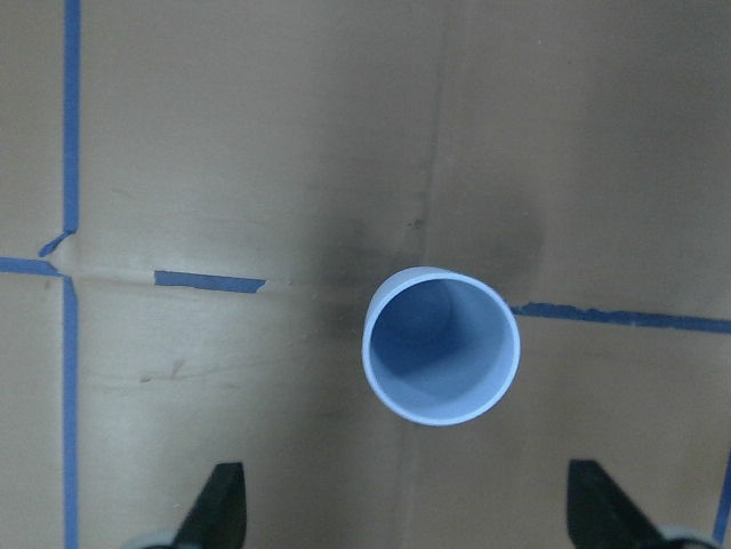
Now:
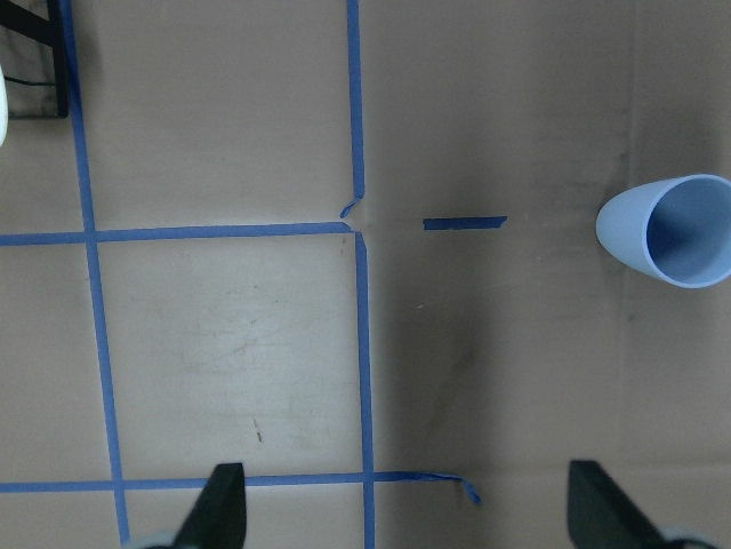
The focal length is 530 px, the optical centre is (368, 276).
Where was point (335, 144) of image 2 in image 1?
[42, 157]
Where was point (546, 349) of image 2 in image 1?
[304, 451]
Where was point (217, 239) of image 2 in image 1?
out of view
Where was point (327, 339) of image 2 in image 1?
[18, 407]
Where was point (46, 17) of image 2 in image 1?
out of view
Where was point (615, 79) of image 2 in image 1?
[415, 123]
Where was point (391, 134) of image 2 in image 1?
[118, 153]
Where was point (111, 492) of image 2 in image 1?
out of view
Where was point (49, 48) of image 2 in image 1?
out of view
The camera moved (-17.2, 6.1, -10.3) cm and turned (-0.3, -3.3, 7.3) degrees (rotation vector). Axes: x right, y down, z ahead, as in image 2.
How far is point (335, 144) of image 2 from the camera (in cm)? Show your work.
Same point in image 1: (42, 157)
Lens distortion: small
With the camera's turn undone = (42, 157) rotated by (0.3, 3.3, -7.3) degrees = (70, 197)
Disparity in x = 70 − 335 = -265 px
Pixels from centre = 70 − 368 = -298 px
Depth = (focal length × move right − pixels from centre × move ahead) / disparity = (530 × (-17.2) − (-298) × (-10.3)) / (-265) = (-9116 − 3069.4) / (-265) = -12185.4 / (-265) = 46.0 cm
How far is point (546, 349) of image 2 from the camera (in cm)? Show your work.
Same point in image 1: (304, 451)
Lens distortion: small
With the camera's turn undone = (304, 451) rotated by (0.3, 3.3, -7.3) degrees = (357, 452)
Disparity in x = 357 − 546 = -189 px
Pixels from centre = 357 − 368 = -11 px
Depth = (focal length × move right − pixels from centre × move ahead) / disparity = (530 × (-17.2) − (-11) × (-10.3)) / (-189) = (-9116 − 113.3) / (-189) = -9229.3 / (-189) = 48.8 cm
